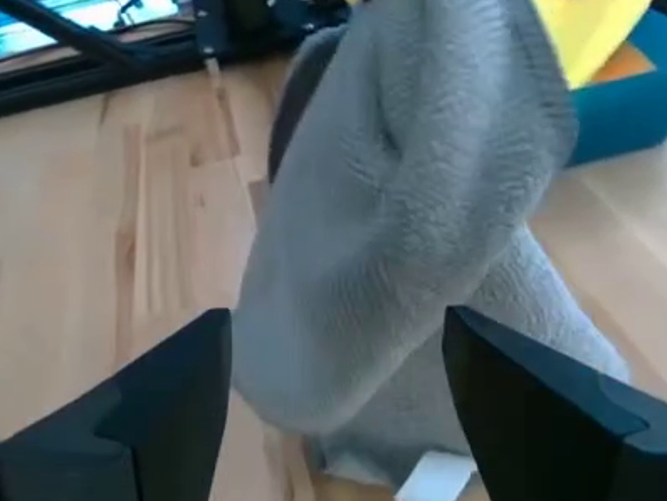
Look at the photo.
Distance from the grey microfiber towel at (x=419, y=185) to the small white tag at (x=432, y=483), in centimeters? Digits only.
15.0

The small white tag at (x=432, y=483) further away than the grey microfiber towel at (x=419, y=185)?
yes

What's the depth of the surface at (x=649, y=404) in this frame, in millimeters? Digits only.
71

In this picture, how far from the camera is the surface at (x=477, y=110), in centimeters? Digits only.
12.3

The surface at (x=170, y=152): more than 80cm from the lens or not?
no

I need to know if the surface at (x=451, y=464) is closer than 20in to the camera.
yes

